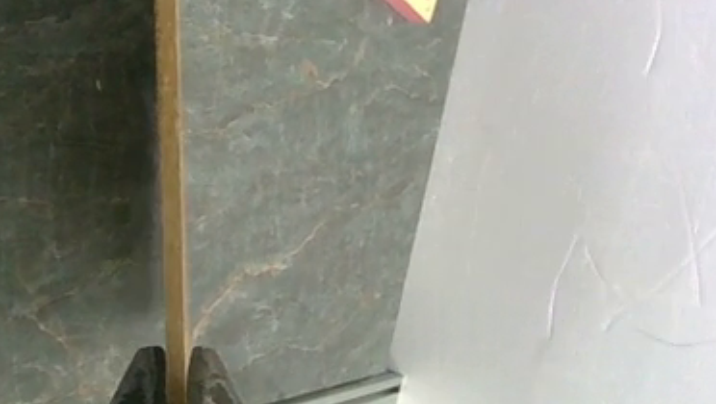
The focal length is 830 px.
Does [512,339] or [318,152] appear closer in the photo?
[318,152]

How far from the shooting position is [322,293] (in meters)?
0.72

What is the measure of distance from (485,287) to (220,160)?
399 mm

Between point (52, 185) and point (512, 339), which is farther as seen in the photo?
point (512, 339)

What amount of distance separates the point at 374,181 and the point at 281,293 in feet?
0.50

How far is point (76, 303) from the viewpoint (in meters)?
0.46

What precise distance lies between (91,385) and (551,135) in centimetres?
52.9

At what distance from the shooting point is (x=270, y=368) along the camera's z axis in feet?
2.18

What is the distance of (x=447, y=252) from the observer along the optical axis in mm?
888

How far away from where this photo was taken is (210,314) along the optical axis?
57.8 cm

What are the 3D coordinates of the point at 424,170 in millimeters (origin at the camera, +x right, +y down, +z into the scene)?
(60, -30, 844)

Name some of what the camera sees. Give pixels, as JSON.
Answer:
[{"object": "board", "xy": [168, 85]}]

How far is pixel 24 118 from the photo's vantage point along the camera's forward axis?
0.40 m

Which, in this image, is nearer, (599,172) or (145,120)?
(145,120)

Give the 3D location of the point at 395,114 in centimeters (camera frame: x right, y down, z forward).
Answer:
(2.9, -7.7, 76.7)

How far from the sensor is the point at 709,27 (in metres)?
0.80

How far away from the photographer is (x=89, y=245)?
18.10 inches

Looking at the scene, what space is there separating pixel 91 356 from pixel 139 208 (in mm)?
95
